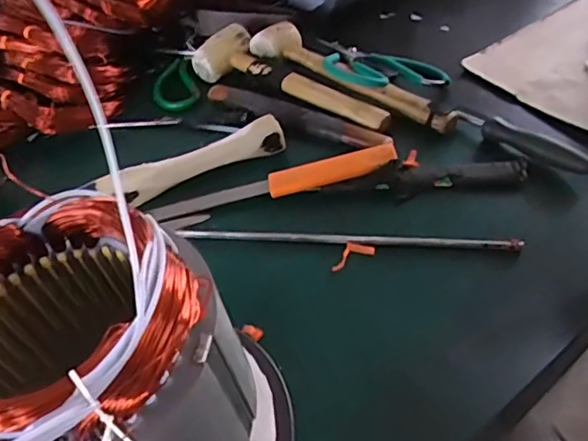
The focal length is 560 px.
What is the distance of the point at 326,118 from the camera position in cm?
57.9

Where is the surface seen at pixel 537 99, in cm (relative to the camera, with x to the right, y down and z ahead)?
(25.2, -12.5, 58.4)

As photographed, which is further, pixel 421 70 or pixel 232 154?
pixel 421 70

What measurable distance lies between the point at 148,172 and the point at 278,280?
0.18 meters

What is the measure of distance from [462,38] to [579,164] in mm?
333

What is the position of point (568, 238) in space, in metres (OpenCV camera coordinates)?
(0.224, 0.015, 0.462)

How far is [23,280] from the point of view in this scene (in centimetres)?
31.3

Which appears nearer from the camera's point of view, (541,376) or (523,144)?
(541,376)

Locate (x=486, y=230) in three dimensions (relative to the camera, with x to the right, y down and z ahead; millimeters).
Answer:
(164, 8, 480)

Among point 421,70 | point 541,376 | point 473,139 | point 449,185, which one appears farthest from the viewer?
point 421,70

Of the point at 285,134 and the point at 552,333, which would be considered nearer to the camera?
the point at 552,333

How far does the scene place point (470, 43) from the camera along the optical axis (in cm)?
73.6

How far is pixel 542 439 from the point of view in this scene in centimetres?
55.1

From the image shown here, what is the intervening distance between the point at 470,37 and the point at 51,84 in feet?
1.74

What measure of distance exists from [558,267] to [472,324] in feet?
0.30

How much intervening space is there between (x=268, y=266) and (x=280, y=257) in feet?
0.04

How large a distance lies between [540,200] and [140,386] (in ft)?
1.25

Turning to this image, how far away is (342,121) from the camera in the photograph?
583 millimetres

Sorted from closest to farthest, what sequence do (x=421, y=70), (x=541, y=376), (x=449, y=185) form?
(x=541, y=376) → (x=449, y=185) → (x=421, y=70)

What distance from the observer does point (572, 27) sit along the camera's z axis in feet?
2.25

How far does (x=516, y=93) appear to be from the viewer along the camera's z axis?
589mm

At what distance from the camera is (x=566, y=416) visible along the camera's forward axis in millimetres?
1101

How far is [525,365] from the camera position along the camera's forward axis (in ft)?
1.29
